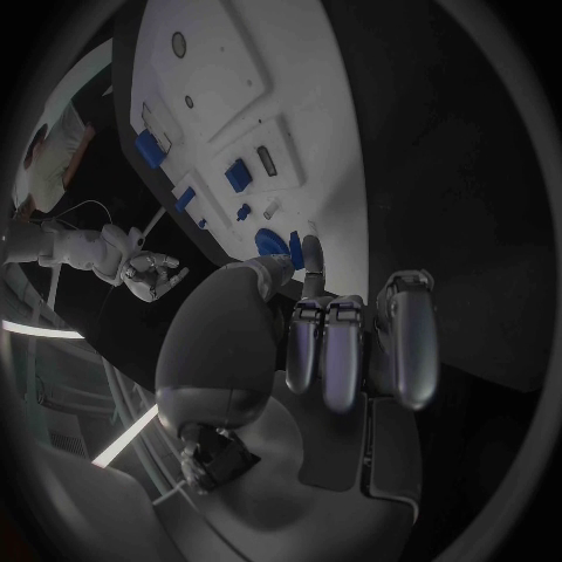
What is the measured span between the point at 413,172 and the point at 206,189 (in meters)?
0.263

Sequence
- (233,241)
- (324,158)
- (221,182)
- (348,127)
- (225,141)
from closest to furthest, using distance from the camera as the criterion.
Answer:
(348,127) → (324,158) → (225,141) → (221,182) → (233,241)

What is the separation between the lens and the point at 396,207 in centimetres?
9.6

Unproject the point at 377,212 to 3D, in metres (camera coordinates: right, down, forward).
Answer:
(0.077, -0.046, 0.110)

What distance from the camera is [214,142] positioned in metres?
0.142

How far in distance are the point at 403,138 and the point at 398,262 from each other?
0.309 ft

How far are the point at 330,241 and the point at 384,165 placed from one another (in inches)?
3.38

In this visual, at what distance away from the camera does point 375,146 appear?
3.03 inches

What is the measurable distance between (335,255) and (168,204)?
598 millimetres

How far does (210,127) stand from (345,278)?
0.206 metres

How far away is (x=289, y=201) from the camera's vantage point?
0.154 metres

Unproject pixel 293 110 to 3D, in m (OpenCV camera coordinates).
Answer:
(0.007, -0.095, 0.084)

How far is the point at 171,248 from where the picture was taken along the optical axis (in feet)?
3.680

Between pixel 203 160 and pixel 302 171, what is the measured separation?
0.152 m

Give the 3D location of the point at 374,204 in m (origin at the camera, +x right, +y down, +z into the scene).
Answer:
(0.073, -0.050, 0.107)

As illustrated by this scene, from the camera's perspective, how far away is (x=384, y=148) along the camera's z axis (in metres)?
0.074

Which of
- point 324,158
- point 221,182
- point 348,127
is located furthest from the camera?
point 221,182

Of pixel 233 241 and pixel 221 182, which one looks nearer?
pixel 221 182

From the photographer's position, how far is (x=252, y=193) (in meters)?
0.166

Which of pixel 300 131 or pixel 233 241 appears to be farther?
pixel 233 241

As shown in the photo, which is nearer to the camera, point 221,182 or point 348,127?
point 348,127

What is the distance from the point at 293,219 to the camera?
17.1cm

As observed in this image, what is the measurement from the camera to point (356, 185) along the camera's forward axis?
0.100 m
